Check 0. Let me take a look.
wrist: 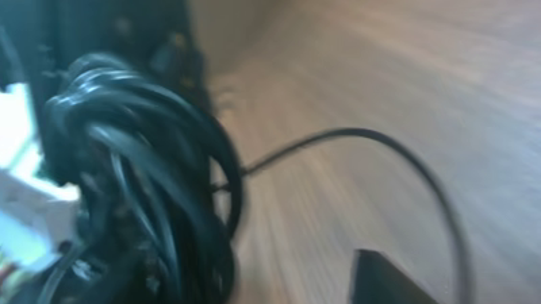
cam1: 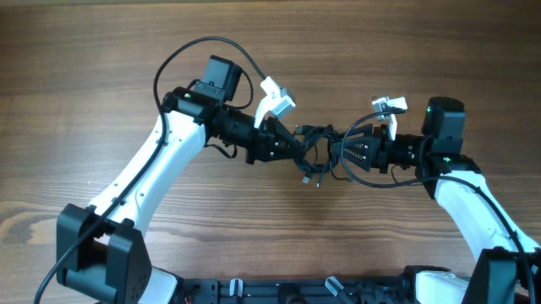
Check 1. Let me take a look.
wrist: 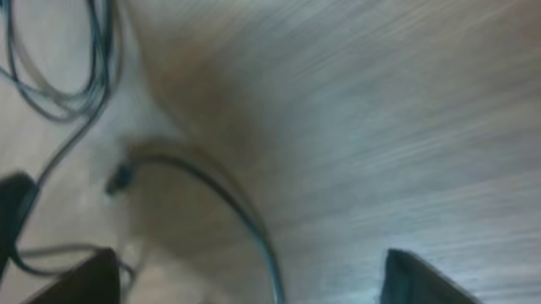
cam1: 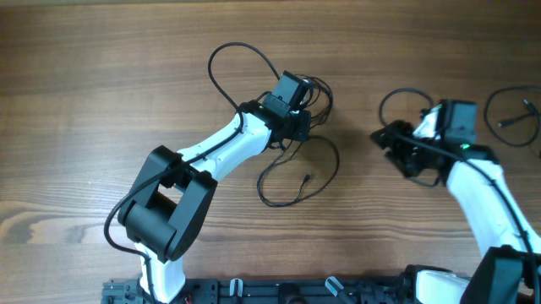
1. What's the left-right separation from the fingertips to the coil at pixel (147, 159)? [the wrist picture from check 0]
Best guess: 1.0 in to the left.
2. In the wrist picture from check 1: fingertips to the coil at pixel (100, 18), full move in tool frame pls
3.3 in to the left, 0.8 in up and 6.1 in forward in the hand's frame.
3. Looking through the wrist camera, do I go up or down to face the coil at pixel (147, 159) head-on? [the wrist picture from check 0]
Up, in the camera frame.
